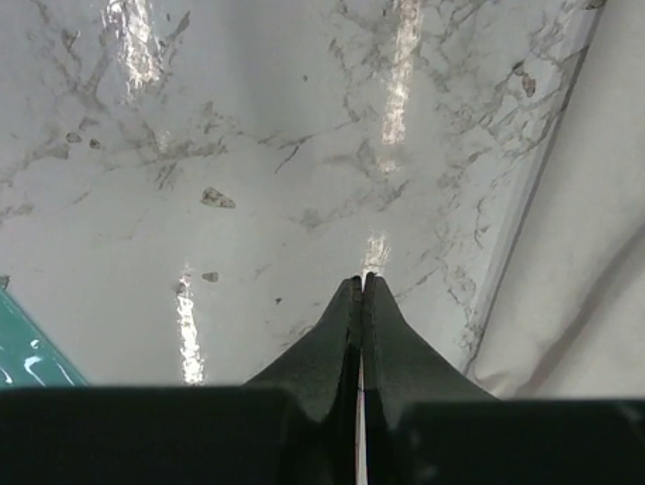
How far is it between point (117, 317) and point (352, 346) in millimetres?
134

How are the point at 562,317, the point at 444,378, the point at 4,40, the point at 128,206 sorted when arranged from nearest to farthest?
1. the point at 444,378
2. the point at 4,40
3. the point at 128,206
4. the point at 562,317

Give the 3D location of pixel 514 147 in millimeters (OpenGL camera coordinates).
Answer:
(63, 31, -177)

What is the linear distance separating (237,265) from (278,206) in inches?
1.14

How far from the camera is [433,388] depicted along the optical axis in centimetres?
7.6

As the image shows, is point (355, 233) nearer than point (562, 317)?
Yes

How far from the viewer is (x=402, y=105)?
162 millimetres

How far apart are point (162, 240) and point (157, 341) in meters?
0.05

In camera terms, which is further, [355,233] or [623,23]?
[355,233]

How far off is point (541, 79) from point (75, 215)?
148 millimetres

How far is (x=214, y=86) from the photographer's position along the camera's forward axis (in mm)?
152

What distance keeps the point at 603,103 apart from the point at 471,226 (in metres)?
0.06

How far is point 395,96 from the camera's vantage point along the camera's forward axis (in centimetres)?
16.0

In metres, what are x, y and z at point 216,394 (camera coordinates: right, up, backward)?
(-0.006, -0.009, -0.035)

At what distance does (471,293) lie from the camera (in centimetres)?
22.3

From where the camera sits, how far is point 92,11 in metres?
0.14

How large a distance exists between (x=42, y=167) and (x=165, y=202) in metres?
0.04

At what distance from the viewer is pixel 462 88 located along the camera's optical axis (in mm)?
160

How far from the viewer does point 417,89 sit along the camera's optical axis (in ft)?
0.52

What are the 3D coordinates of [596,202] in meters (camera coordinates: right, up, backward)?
(0.102, 0.015, -0.197)

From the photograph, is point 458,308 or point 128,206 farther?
point 458,308

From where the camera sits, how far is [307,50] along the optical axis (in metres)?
0.15

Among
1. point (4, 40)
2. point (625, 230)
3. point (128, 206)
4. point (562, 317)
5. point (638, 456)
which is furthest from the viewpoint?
point (562, 317)
